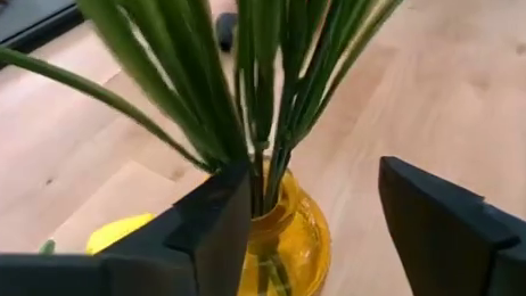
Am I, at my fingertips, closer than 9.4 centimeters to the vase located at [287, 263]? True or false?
true
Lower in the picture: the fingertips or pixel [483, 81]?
the fingertips
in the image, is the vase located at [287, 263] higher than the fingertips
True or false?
false
